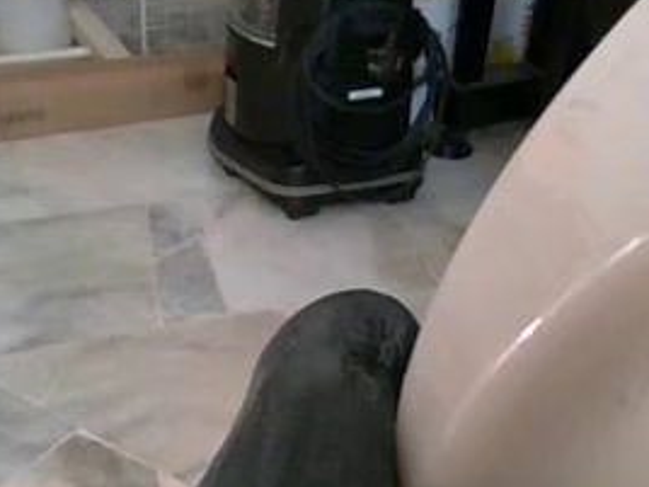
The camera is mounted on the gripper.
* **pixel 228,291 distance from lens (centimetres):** 128.1
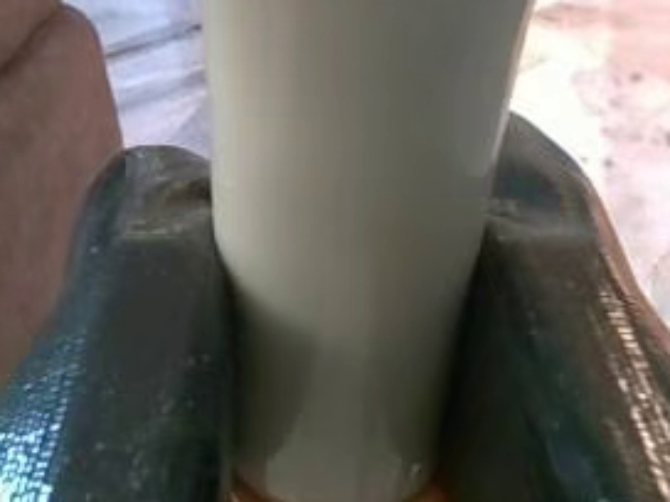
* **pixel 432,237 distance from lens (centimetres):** 7.2
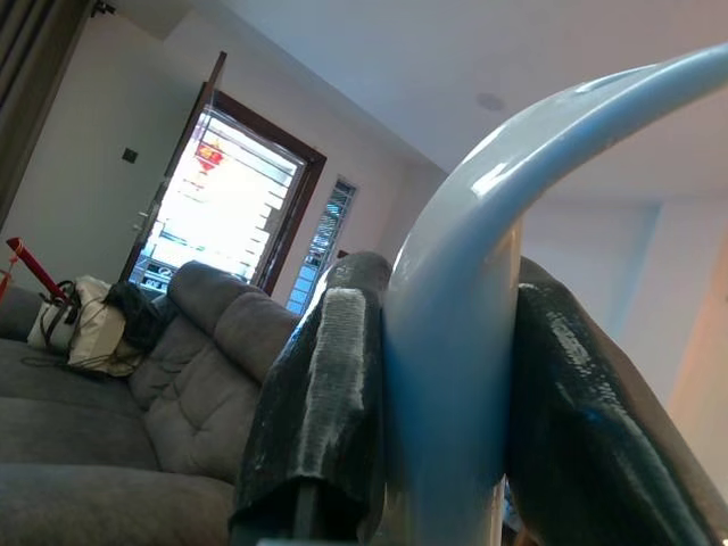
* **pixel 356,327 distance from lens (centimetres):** 6.4
